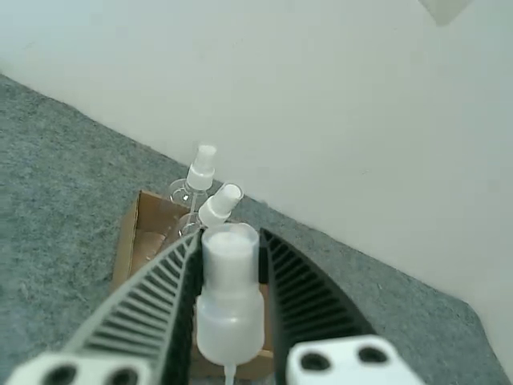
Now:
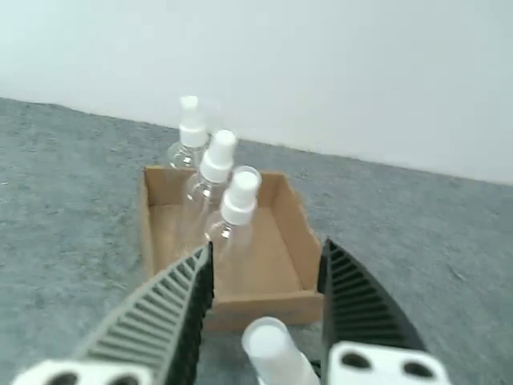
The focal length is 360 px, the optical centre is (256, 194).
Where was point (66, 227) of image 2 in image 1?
[45, 226]
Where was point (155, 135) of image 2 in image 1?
[153, 161]
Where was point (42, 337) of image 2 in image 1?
out of view
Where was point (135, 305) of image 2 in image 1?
on the gripper
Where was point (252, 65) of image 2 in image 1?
[262, 127]
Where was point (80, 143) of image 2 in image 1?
[81, 148]
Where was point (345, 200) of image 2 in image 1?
hidden
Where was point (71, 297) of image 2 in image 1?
[32, 298]
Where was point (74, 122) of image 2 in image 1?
[82, 127]
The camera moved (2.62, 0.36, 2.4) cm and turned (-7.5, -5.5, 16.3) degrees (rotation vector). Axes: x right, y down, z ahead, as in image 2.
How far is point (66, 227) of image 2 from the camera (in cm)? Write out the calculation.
Match in image 1: (45, 226)
Lens distortion: small
Corrected for the turn = (45, 226) rotated by (7.5, 5.5, -16.3) degrees = (101, 229)
Parallax in x = 101 - 66 = 35 px
Pixels from centre = 101 - 256 = -155 px
Depth = (focal length × move right - pixels from centre × move ahead) / parallax = (360 × 2.62 - (-155) × 2.4) / 35 = (943.2 - (-372)) / 35 = 1315.2 / 35 = 37.6 cm
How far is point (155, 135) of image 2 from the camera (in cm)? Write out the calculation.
Match in image 1: (153, 161)
Lens distortion: small
Corrected for the turn = (153, 161) rotated by (7.5, 5.5, -16.3) degrees = (176, 140)
Parallax in x = 176 - 155 = 21 px
Pixels from centre = 176 - 256 = -80 px
Depth = (focal length × move right - pixels from centre × move ahead) / parallax = (360 × 2.62 - (-80) × 2.4) / 21 = (943.2 - (-192)) / 21 = 1135.2 / 21 = 54.1 cm
